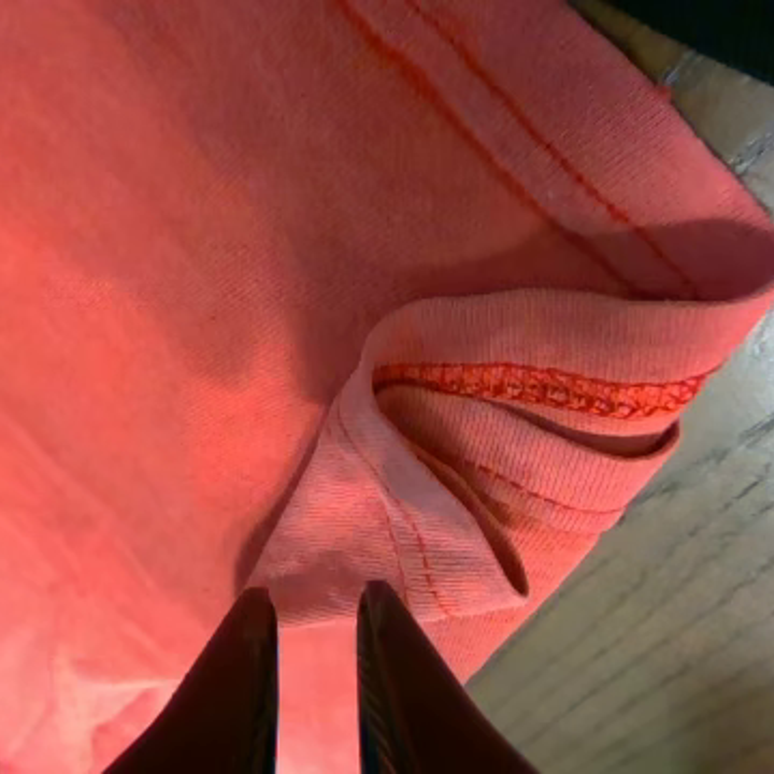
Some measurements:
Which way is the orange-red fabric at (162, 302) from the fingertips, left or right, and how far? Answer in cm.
About 2.9 cm to the left.
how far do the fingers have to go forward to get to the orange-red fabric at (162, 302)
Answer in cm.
Approx. 5.5 cm.
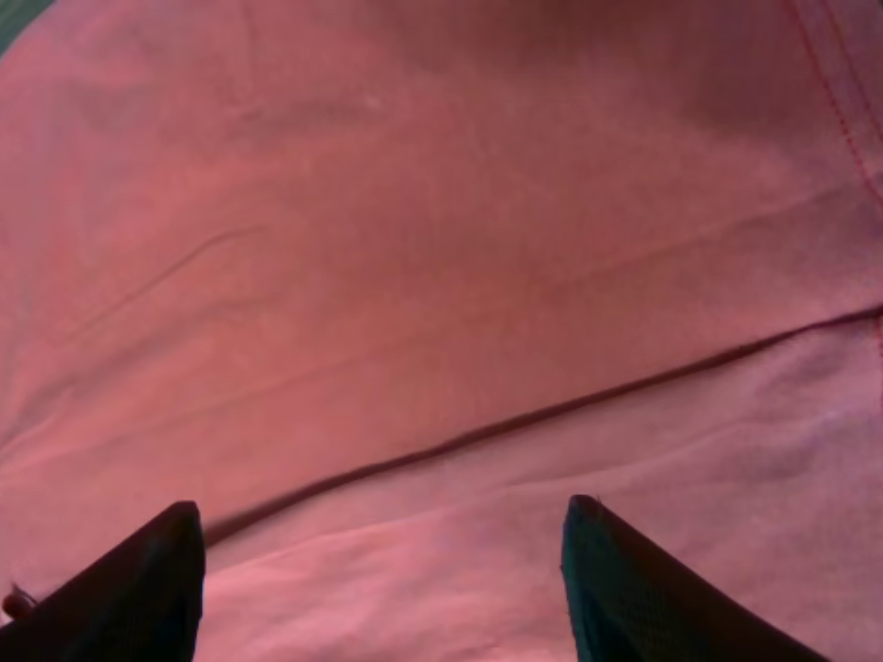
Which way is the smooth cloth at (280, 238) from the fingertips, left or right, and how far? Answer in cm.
About 3.9 cm to the left.
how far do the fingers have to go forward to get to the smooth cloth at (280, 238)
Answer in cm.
Approx. 15.4 cm.
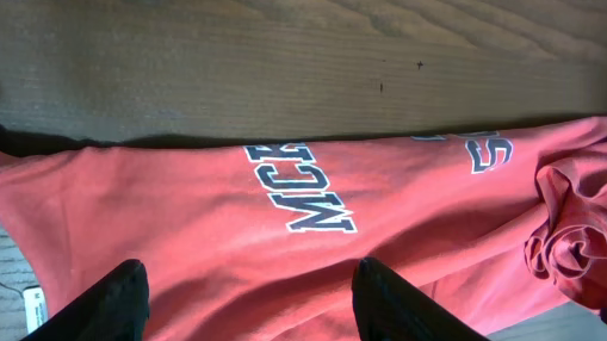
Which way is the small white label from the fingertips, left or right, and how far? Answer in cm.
About 11.8 cm to the left.
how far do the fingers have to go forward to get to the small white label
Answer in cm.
Approx. 7.9 cm.
